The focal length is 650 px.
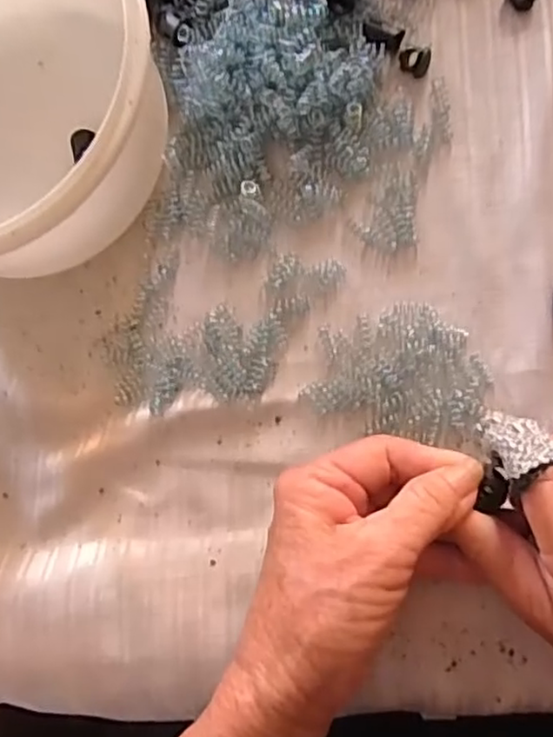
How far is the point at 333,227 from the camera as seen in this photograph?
0.314 metres

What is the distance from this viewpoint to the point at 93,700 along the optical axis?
11.82 inches

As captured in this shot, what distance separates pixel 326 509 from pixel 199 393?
0.097 meters

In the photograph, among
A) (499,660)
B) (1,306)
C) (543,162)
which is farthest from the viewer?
(1,306)

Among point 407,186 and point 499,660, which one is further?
point 407,186

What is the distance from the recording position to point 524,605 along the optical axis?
0.241m

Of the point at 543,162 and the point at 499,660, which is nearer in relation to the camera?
the point at 499,660

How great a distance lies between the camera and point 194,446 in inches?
12.17

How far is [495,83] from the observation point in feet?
1.027

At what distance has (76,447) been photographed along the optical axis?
315 mm

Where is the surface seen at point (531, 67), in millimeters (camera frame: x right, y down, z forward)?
(118, -138, 310)

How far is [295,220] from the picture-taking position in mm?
316

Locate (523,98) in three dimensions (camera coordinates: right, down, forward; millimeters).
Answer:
(114, -123, 309)

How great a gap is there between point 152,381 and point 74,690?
0.499 ft

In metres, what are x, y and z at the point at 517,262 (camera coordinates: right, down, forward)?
(0.109, -0.047, 0.299)

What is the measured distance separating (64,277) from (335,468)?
17.1 cm

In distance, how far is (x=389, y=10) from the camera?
0.323m

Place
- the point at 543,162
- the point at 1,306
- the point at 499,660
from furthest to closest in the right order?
the point at 1,306
the point at 543,162
the point at 499,660

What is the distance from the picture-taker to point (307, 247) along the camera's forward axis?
0.314m

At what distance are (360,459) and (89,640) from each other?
156 millimetres

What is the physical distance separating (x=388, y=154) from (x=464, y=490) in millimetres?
161
